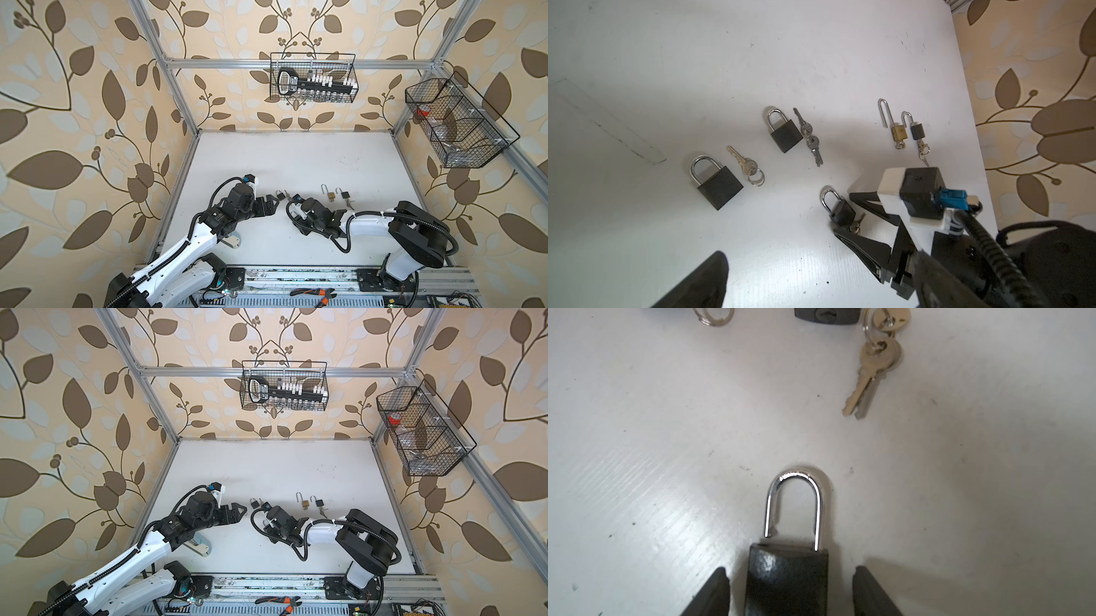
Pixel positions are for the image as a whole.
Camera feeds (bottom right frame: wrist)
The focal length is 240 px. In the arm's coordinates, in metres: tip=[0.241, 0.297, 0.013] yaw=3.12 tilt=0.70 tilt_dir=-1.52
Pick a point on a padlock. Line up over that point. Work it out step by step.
Padlock: at (785, 595)
Spot straight below the gripper: (789, 580)
Offset right in the picture ≈ -0.002 m
Offset up in the picture ≈ -0.004 m
Picture right, in the arm's axes = (cos(yaw), sin(yaw)) = (cos(3.12), sin(3.12)) = (-1.000, 0.022)
Picture up, in the arm's axes = (-sin(yaw), cos(yaw)) = (-0.022, -1.000)
Move = offset right × picture right + offset up × picture up = -0.002 × (-1.000, 0.022) + (-0.004) × (-0.022, -1.000) = (0.002, 0.004) m
Goal = tip + move = (0.241, 0.297) + (0.002, 0.004) = (0.243, 0.301) m
Distance to move = √(0.002² + 0.004²) = 0.004 m
Already lined up (within 0.02 m)? 0.004 < 0.02, so yes
